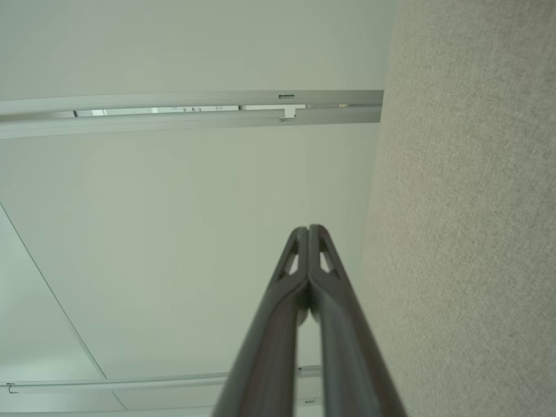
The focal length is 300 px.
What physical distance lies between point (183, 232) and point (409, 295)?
2.190 feet

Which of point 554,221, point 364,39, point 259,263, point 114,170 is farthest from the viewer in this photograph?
point 259,263

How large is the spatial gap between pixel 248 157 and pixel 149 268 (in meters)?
0.455

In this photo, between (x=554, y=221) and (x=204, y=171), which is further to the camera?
(x=204, y=171)

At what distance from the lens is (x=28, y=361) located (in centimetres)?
110.4

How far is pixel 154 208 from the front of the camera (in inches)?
31.28

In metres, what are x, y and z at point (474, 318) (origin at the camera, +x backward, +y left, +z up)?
(-0.188, -0.131, -0.074)

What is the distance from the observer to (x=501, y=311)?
0.164m

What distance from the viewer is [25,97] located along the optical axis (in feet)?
2.170

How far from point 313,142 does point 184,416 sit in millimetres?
1248

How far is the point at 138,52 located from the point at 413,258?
655mm

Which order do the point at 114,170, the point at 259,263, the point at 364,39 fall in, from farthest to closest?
the point at 259,263, the point at 114,170, the point at 364,39

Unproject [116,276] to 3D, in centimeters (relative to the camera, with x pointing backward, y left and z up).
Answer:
(-90.7, 47.7, -20.4)

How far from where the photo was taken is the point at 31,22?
0.593 metres

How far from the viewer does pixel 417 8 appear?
263 millimetres

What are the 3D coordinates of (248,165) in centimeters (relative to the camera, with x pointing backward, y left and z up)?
(-74.4, 7.2, 10.5)

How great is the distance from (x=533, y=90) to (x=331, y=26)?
0.562m

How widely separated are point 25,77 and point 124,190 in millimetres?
302

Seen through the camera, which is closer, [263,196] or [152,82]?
[152,82]

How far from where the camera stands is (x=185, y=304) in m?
0.968

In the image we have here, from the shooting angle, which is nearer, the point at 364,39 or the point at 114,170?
the point at 364,39

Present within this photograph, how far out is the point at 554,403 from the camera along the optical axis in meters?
0.131

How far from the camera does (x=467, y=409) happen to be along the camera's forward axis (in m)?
0.201
